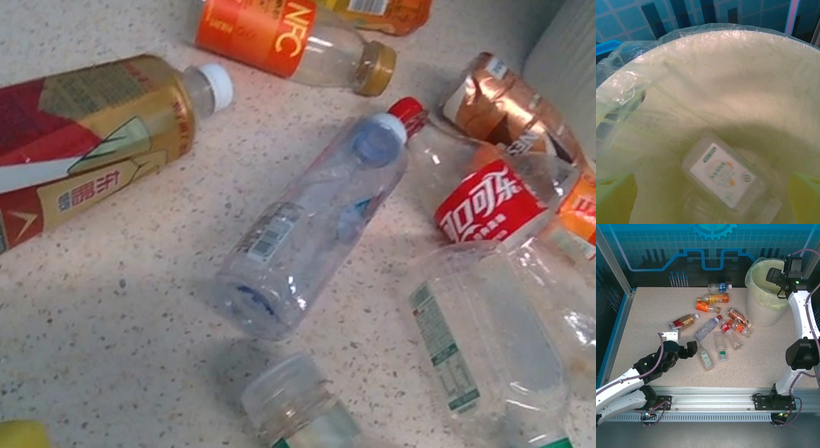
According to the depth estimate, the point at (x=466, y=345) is twenty-eight centimetres from the camera.
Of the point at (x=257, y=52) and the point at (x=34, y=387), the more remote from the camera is the point at (x=257, y=52).
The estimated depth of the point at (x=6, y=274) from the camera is twenty-nine centimetres.
